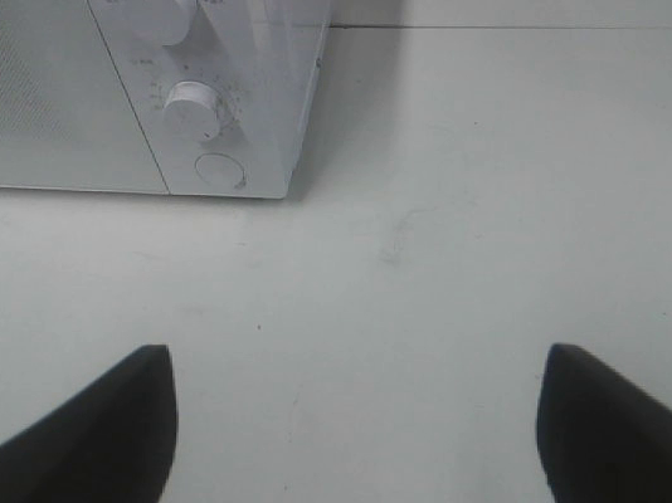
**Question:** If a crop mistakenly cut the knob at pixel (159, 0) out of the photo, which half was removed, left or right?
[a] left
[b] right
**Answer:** a

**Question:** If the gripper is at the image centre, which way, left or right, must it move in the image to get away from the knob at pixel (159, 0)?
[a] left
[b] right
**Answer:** b

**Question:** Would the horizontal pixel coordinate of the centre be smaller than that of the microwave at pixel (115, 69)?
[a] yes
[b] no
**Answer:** b

